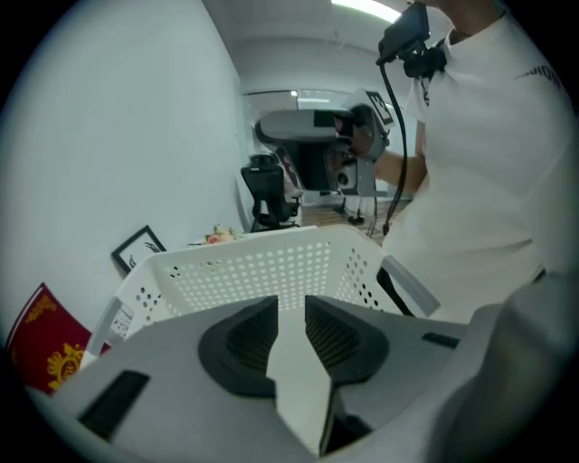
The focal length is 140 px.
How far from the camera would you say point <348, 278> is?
About 8.7 inches.

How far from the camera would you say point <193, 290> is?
About 8.2 inches.

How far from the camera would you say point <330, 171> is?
About 6.7 inches.

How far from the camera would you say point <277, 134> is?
About 4.4 inches.

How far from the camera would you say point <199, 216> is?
About 25.2 inches.

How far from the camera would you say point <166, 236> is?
About 16.0 inches.

